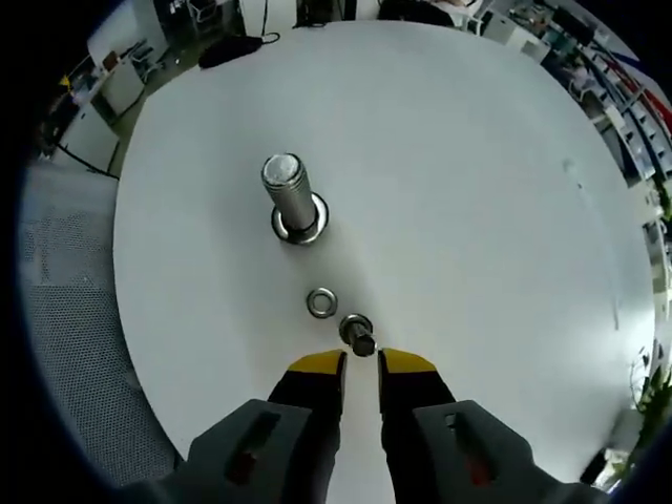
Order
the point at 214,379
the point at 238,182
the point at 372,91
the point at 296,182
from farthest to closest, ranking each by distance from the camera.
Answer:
1. the point at 372,91
2. the point at 238,182
3. the point at 214,379
4. the point at 296,182

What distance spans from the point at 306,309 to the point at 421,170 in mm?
137

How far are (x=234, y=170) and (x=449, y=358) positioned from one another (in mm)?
220

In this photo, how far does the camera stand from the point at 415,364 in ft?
0.280

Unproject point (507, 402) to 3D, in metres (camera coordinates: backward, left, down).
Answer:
(-0.123, -0.136, 0.130)

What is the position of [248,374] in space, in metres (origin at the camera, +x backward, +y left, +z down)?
(-0.123, 0.070, 0.082)

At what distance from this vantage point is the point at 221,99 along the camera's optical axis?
0.182m

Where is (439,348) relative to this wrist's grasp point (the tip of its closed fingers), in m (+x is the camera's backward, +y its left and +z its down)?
(-0.007, -0.049, 0.010)

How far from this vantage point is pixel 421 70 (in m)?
0.211

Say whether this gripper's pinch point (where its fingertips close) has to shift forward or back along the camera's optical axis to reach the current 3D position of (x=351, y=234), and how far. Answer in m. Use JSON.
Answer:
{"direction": "forward", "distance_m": 0.022}

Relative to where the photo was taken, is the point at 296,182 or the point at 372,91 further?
the point at 372,91

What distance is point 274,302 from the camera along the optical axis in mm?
136

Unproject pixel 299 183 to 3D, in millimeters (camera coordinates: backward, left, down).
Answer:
(-89, 22, -29)

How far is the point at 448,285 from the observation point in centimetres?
14.5

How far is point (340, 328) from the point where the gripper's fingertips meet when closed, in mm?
20

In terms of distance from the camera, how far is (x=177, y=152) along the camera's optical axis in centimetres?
16.2

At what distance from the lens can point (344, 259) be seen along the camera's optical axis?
14.5 cm

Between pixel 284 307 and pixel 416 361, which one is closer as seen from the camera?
pixel 416 361

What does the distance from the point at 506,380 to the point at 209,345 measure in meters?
0.234

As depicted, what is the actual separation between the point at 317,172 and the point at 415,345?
142 mm

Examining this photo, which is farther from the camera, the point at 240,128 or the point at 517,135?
the point at 517,135

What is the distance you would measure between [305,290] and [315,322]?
0.022 m

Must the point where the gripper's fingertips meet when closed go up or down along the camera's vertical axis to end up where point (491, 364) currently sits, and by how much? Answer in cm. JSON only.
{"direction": "down", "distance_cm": 3.2}

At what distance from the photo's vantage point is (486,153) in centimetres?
17.9

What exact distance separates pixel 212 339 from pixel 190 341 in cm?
2.2

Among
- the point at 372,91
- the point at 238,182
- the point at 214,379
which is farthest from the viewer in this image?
the point at 372,91

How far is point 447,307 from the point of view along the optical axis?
14.1 centimetres
